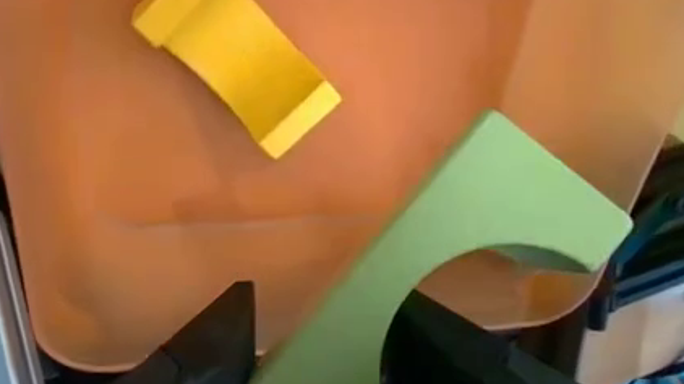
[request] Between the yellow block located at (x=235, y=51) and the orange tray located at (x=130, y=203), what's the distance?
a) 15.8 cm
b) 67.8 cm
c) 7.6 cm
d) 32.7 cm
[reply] c
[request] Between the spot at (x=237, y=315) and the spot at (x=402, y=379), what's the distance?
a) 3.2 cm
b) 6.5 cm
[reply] a
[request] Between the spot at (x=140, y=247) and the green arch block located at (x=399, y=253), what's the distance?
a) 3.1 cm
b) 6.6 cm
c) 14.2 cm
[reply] c
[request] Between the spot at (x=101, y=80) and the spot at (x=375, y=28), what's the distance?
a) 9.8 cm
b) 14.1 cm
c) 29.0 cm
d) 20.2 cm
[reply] a
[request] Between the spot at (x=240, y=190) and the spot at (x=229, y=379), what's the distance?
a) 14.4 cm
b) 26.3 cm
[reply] a
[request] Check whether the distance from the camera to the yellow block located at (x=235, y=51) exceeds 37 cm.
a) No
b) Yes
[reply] a
